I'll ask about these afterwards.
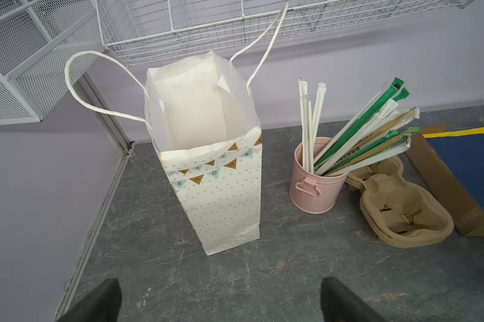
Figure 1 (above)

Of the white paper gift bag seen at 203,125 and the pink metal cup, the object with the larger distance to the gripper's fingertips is the white paper gift bag.
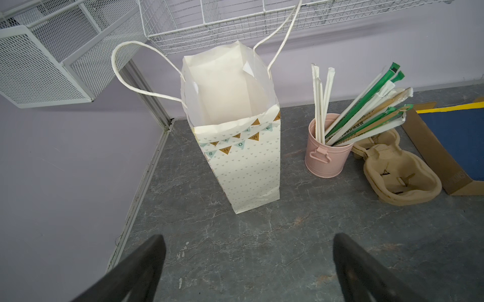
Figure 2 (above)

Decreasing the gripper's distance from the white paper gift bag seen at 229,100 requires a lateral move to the left.
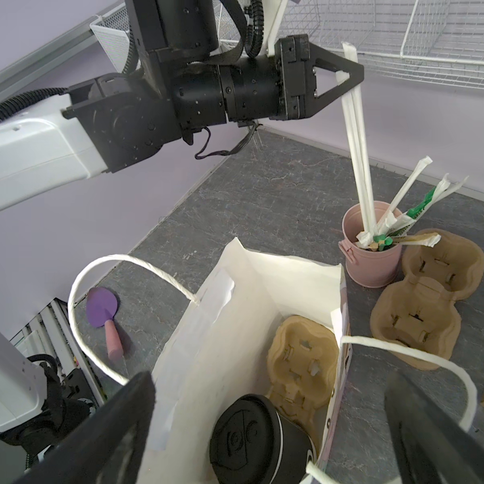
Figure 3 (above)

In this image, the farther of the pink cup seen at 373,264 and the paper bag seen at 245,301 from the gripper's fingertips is the pink cup.
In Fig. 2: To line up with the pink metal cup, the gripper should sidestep right.
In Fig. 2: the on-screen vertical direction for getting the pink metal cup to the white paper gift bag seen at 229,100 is up
